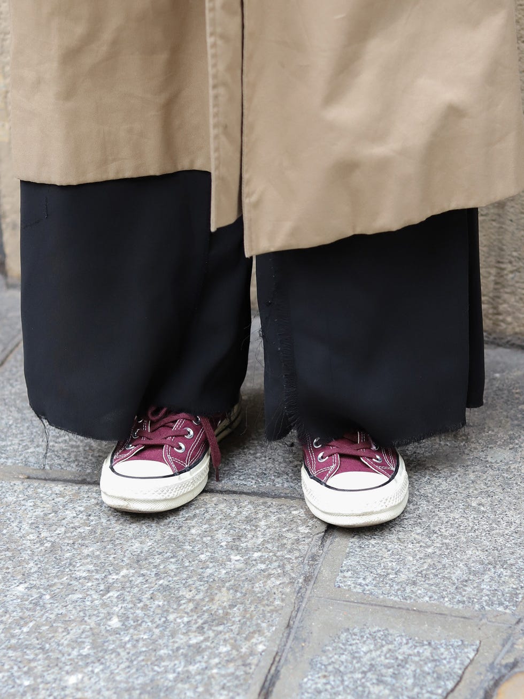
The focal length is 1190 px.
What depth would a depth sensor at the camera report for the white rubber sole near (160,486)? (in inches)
Around 44.6 in.

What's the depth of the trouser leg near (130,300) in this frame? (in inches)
Around 44.2 in.

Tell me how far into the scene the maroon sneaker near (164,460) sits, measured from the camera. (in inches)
Around 45.6 in.

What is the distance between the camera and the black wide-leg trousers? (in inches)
Around 46.1 in.

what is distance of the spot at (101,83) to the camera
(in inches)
Around 41.3 in.

